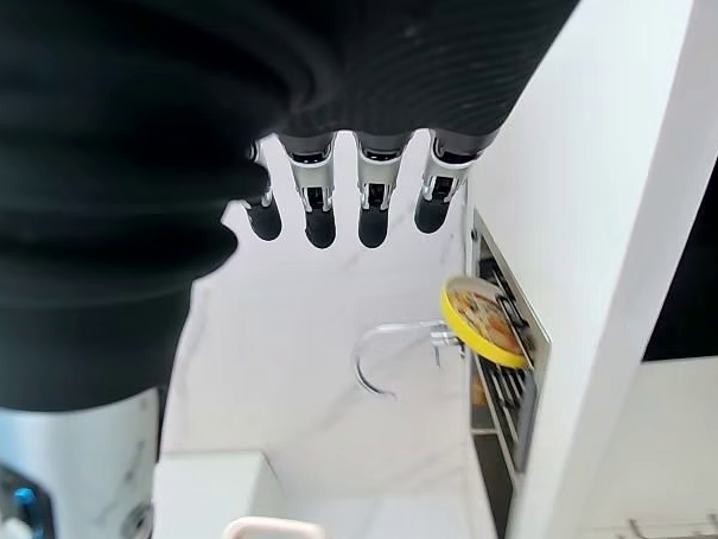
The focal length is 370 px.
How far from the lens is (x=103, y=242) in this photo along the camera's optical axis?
5.0 centimetres

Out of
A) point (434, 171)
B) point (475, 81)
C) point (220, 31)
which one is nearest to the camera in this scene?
point (220, 31)

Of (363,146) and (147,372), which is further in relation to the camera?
(363,146)

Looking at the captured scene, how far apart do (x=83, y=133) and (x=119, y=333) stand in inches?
1.21

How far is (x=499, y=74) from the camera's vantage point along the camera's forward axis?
0.076 metres

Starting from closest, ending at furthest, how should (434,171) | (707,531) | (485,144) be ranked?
(485,144)
(434,171)
(707,531)

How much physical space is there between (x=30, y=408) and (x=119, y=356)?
0.016 metres

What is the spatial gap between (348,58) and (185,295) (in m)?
0.052

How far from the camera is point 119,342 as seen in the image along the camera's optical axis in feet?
0.195

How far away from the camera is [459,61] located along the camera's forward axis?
0.071 metres

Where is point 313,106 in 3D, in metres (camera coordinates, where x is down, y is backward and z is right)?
(-0.033, -0.078, -0.009)

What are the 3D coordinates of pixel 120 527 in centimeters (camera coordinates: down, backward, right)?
(5.1, -6.9, -4.7)

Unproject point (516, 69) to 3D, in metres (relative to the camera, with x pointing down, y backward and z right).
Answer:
(-0.038, -0.074, 0.030)

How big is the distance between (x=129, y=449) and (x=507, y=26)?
0.331ft

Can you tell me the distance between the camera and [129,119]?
47 millimetres

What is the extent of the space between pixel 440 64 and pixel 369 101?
1.6 centimetres

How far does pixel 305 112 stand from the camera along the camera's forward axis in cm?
8.2

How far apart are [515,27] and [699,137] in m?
0.311

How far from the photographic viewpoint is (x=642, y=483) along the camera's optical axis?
52.3 centimetres

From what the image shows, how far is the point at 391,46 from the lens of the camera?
6.6 centimetres

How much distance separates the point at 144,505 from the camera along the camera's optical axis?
0.263 ft

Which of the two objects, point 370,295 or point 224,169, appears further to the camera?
point 370,295

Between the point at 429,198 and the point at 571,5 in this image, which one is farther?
the point at 429,198
